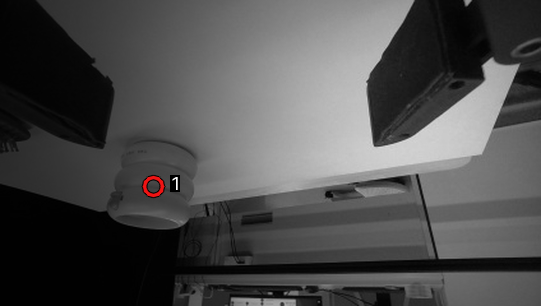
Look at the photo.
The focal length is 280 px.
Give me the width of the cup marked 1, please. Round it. Close to 4 inches.
